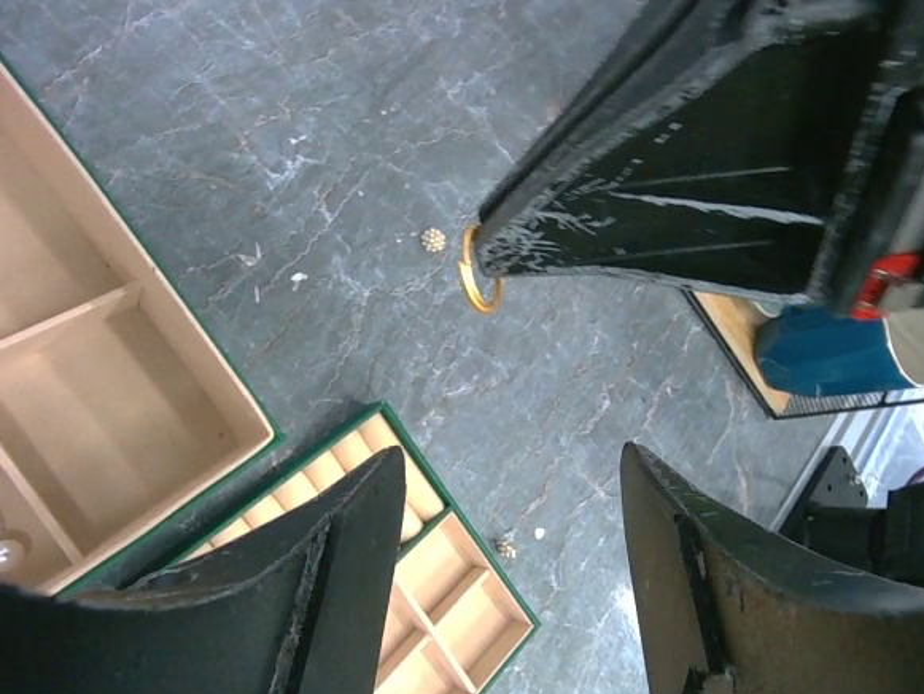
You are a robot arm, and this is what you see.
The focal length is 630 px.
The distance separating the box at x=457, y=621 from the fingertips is 0.22 m.
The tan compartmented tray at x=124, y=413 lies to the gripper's left.
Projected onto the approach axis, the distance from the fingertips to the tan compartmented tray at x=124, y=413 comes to 0.08 m.
